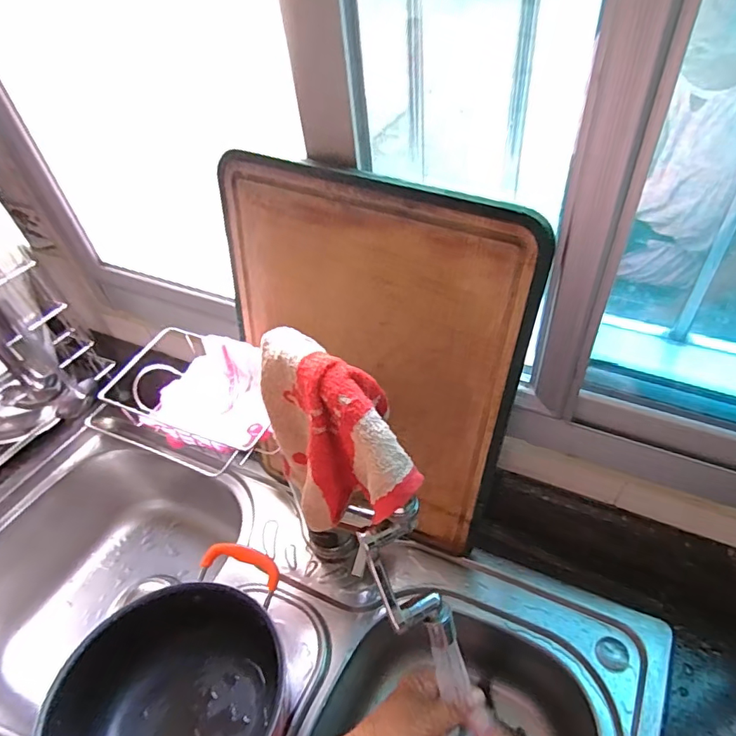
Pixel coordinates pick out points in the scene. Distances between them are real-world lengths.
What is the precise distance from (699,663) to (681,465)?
208mm

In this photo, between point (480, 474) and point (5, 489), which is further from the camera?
point (5, 489)

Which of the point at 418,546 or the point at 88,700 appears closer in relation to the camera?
the point at 88,700

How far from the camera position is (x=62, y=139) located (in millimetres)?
620

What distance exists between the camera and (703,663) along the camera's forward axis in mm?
464

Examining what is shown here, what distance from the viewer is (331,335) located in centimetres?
50.5

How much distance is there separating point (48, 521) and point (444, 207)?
0.734 meters

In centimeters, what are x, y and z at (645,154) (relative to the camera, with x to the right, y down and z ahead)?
(17.1, -13.0, 30.7)

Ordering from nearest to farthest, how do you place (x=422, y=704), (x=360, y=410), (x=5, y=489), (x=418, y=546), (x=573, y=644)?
(x=360, y=410) → (x=422, y=704) → (x=573, y=644) → (x=418, y=546) → (x=5, y=489)

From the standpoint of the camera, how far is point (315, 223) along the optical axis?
17.73 inches

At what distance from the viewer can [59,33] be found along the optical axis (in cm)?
59.7

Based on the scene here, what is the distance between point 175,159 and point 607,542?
0.745m

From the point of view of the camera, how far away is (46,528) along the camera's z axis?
76.3 centimetres

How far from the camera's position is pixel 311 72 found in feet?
1.327

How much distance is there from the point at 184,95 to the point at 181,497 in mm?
599

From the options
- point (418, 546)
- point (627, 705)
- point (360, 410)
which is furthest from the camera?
point (418, 546)

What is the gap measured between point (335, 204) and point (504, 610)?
18.48 inches

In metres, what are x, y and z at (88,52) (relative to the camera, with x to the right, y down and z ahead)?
(-0.307, -0.346, 0.628)

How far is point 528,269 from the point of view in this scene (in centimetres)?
37.3

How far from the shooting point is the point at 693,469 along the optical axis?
52.8 cm

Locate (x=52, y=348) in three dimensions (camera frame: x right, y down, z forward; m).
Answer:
(-0.410, -0.022, 0.706)

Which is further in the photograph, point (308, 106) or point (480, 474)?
point (480, 474)

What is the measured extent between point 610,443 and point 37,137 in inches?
28.22
